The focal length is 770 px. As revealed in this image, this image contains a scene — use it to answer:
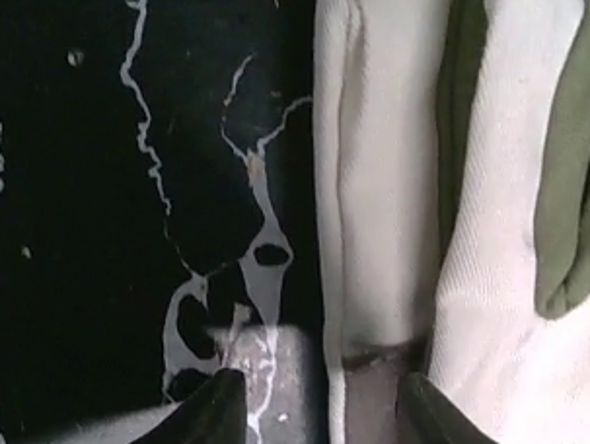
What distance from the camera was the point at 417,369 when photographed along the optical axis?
15.4 centimetres

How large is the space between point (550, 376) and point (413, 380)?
1.82 inches

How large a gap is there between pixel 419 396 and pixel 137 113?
0.215 ft

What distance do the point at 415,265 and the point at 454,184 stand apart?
0.059 ft

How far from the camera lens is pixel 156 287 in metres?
0.139

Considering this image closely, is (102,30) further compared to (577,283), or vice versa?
(577,283)

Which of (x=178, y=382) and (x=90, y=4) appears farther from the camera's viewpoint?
(x=178, y=382)

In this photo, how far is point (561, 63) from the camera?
0.125 metres

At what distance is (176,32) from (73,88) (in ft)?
0.062

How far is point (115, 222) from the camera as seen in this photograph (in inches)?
5.20

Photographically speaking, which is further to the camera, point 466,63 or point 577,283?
point 577,283

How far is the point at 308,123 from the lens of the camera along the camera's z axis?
14.2 cm

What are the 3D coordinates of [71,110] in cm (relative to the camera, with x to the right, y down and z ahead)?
(-3.5, -1.7, 12.3)

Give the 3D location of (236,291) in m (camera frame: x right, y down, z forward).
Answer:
(-0.011, 0.013, 0.146)

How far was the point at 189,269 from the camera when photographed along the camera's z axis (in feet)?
0.461

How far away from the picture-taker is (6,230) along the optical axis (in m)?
0.125

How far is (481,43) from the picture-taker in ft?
0.393

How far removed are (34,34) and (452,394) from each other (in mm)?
100

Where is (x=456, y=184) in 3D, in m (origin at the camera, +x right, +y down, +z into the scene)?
(0.028, -0.006, 0.133)

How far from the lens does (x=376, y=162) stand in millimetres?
132

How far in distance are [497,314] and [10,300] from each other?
0.294 ft
